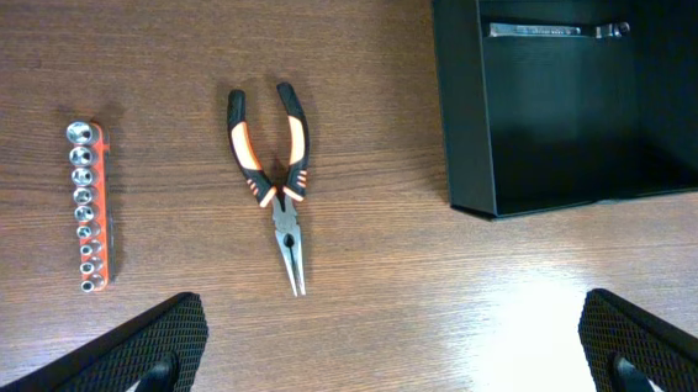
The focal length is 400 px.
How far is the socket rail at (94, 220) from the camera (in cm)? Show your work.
Physical size ~ 11.9 cm
Opposite edges: (85, 121), (101, 290)
Apparent size = sqrt((101 - 85)**2 + (290 - 121)**2) = 170 px
Depth = focal length * physical size / apparent size = 400 * 11.9 / 170 = 28.0 cm
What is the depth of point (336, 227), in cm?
32.8
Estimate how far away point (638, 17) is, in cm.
37.0
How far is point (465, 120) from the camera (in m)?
0.30
